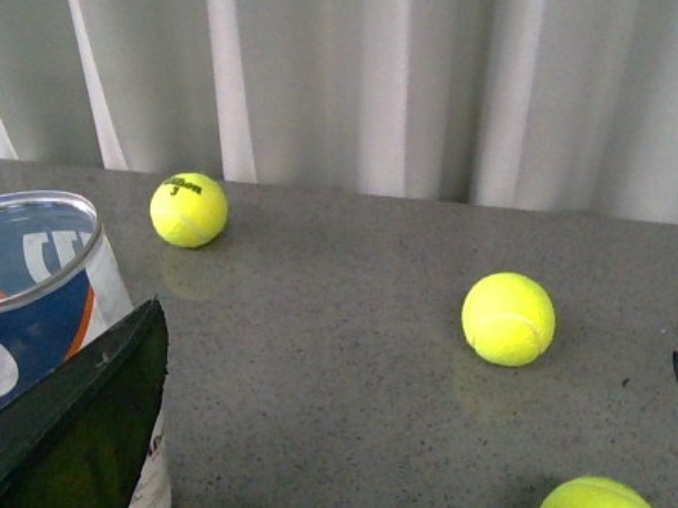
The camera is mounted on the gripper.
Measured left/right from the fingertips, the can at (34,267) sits 0.143 m to the left.
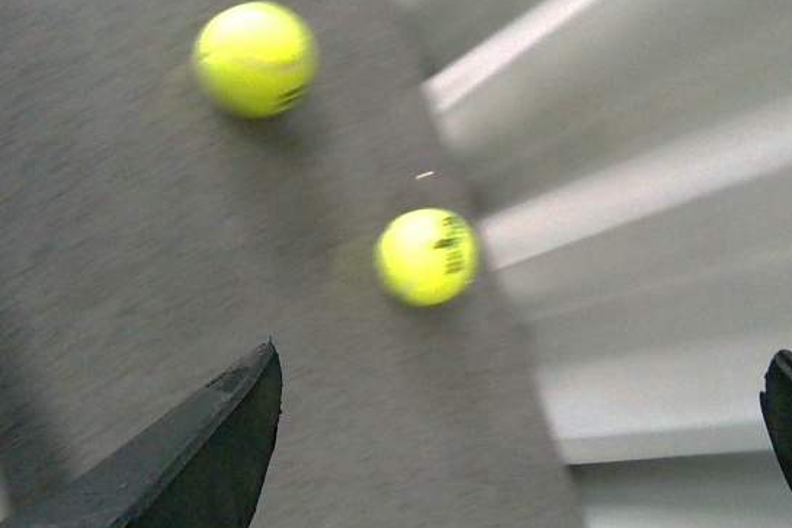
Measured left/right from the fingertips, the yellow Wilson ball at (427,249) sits 0.036 m to the left.
